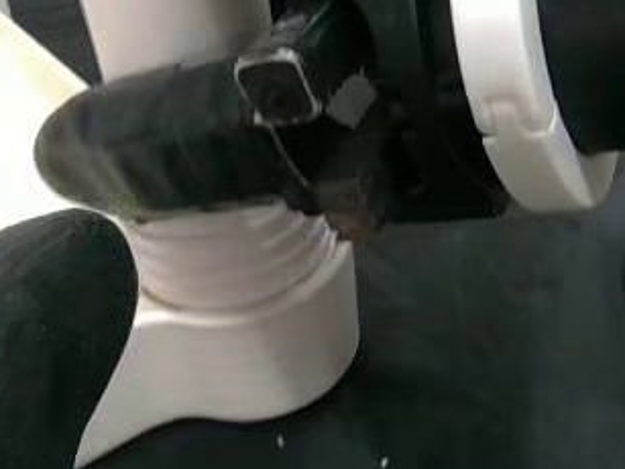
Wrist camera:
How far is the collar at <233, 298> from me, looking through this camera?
19.7 cm
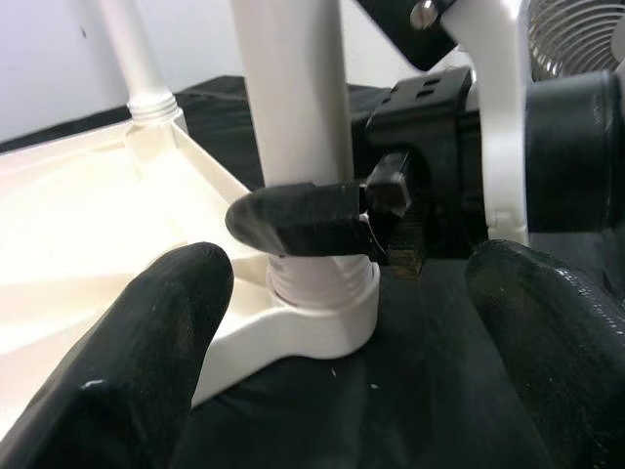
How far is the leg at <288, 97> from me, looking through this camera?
12.4 cm
